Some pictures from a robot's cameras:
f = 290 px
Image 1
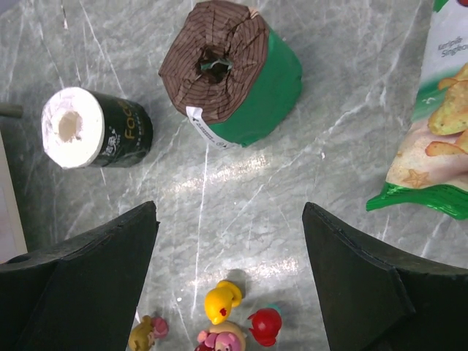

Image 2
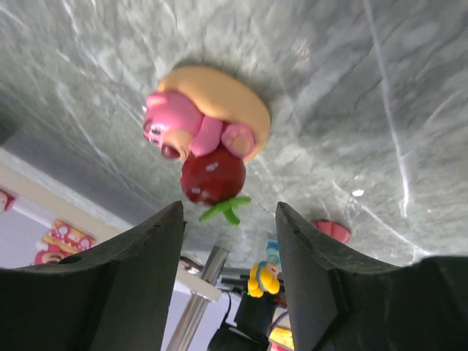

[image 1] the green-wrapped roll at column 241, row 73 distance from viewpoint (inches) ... 10
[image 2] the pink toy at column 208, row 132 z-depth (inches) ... 5
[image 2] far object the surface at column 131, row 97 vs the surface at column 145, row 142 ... surface at column 145, row 142
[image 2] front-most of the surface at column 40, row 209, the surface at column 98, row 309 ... surface at column 98, row 309
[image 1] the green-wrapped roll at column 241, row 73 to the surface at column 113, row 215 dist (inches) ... 13
